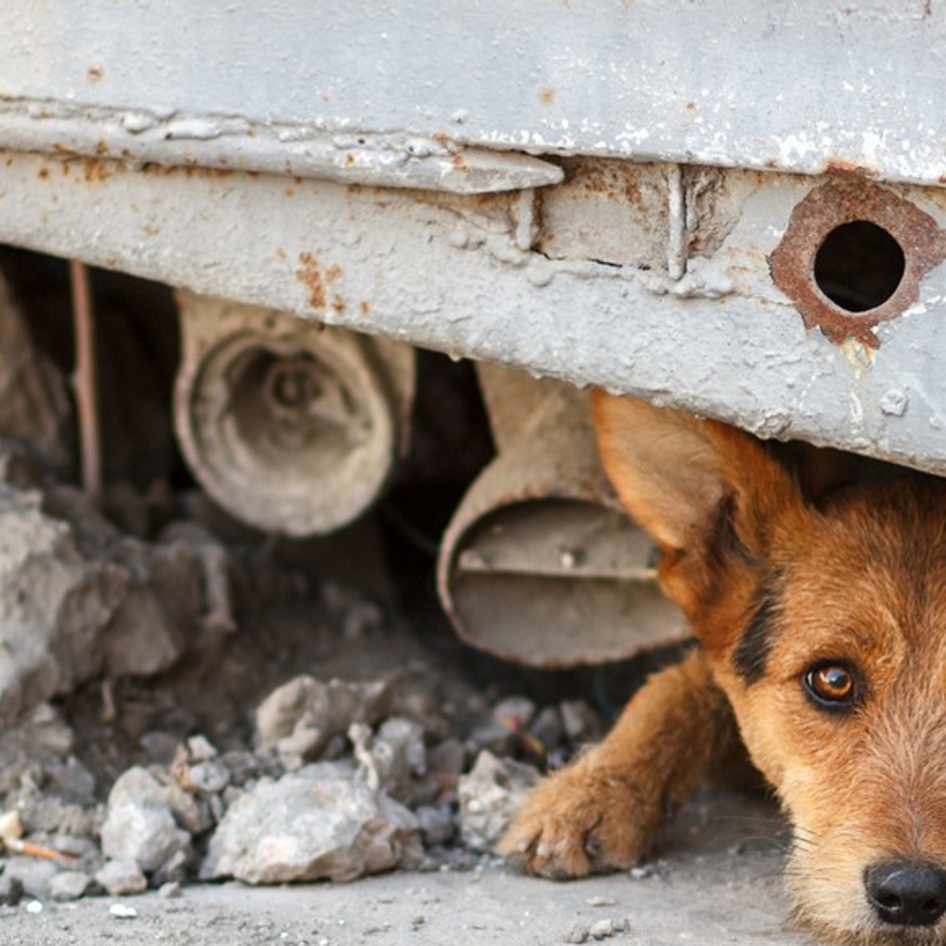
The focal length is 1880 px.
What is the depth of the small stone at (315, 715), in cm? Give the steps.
Opposite edges: (253, 715), (386, 715)
True size ≈ 33.1 cm
Apparent size = 386 - 253 = 133 px
Depth = focal length * true size / apparent size = 1880 * 33.1 / 133 = 467.9 cm
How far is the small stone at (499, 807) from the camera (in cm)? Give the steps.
Opposite edges: (518, 761), (464, 846)
True size ≈ 24.3 cm
Apparent size = sqrt((518 - 464)^2 + (846 - 761)^2) = 101 px
Depth = focal length * true size / apparent size = 1880 * 24.3 / 101 = 452.3 cm
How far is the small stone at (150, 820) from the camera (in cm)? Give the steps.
Opposite edges: (144, 768), (144, 873)
True size ≈ 23.4 cm
Apparent size = 873 - 768 = 105 px
Depth = focal length * true size / apparent size = 1880 * 23.4 / 105 = 419.0 cm
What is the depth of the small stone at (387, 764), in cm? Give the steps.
Opposite edges: (393, 716), (394, 798)
True size ≈ 20.0 cm
Apparent size = sqrt((394 - 393)^2 + (798 - 716)^2) = 82 px
Depth = focal length * true size / apparent size = 1880 * 20.0 / 82 = 458.5 cm
